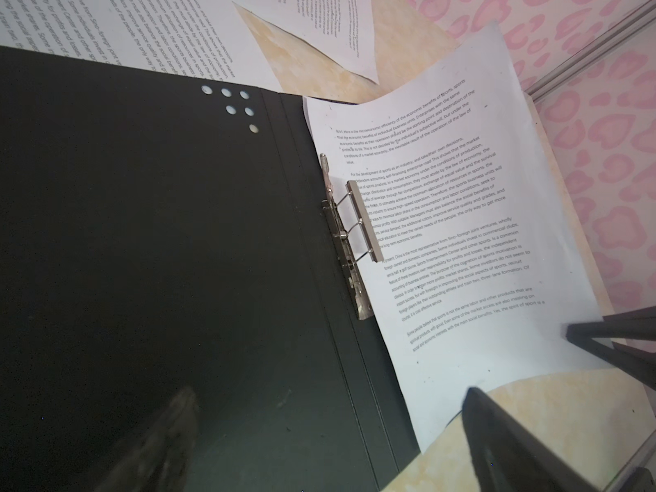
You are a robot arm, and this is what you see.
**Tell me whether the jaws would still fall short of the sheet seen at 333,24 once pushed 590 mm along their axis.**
nope

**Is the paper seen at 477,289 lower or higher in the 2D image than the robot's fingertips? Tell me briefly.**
The paper seen at 477,289 is higher in the 2D image.

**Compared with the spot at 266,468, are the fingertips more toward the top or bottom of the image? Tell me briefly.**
The fingertips are nearer the top of the image than the spot at 266,468.

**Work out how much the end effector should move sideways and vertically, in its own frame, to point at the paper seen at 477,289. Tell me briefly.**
Move 148 mm to the right and 66 mm down.

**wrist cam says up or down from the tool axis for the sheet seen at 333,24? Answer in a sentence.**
In the gripper's camera frame, the direction toward the sheet seen at 333,24 is up.

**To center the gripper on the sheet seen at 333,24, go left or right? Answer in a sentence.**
With the gripper as reference, the sheet seen at 333,24 sits to the right.

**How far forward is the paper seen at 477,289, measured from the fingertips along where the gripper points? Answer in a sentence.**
The gripper's remaining advance to be level with the paper seen at 477,289 is 156 mm.

